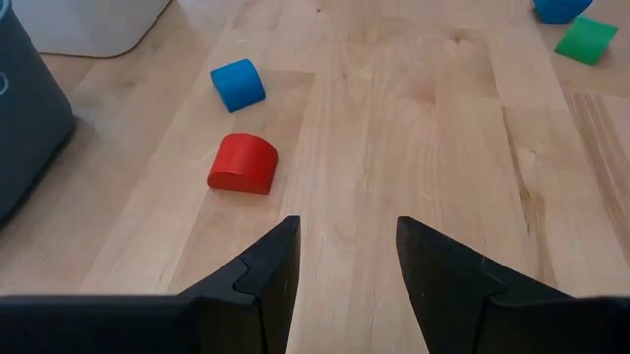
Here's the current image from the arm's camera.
**Question:** Shifting the green bar which way, right or left in the camera view, would widen the horizontal gap between it and the small red block at (x=246, y=160)?
A) right
B) left
**Answer:** A)

**Question:** To push the small red block at (x=246, y=160) away from the green bar, which side of the small red block at (x=246, y=160) does my hand go on, right or left, from the camera's view?
A) left
B) right
**Answer:** B)

